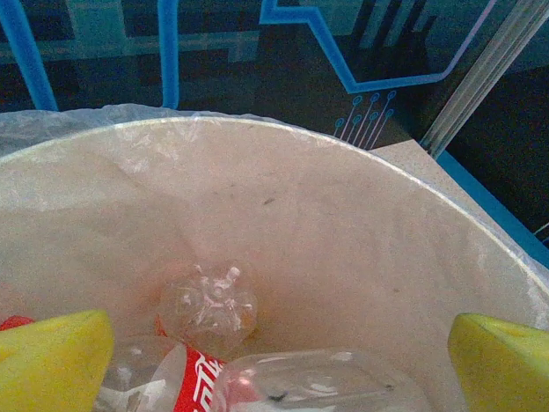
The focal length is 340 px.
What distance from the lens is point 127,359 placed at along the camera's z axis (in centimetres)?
17.2

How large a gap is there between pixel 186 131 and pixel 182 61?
0.735ft

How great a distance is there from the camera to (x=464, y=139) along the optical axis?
67.8cm

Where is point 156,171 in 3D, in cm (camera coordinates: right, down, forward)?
(-5.6, -1.7, 16.3)

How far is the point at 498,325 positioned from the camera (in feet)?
0.262

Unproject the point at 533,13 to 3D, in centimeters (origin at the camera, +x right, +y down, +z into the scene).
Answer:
(39.4, -29.2, 51.4)

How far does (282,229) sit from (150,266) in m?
0.085

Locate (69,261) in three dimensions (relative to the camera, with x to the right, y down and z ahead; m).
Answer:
(-0.104, 0.028, 0.173)

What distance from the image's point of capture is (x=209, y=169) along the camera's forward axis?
0.174 meters

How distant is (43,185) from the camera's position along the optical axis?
136 mm

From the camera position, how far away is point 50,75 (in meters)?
0.295

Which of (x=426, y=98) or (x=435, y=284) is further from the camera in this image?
(x=426, y=98)

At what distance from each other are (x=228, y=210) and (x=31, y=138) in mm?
101

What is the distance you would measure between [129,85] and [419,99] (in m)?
0.483

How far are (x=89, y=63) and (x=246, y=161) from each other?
224mm

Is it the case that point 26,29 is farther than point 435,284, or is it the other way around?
point 26,29

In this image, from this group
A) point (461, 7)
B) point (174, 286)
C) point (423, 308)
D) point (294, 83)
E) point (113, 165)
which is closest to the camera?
point (113, 165)

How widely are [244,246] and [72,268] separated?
0.316 ft

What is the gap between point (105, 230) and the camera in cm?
17.6

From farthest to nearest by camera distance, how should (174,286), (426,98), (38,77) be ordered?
(426,98), (38,77), (174,286)

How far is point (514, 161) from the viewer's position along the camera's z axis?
60.8 centimetres

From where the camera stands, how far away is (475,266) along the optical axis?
154 mm

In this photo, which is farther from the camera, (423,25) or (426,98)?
(426,98)
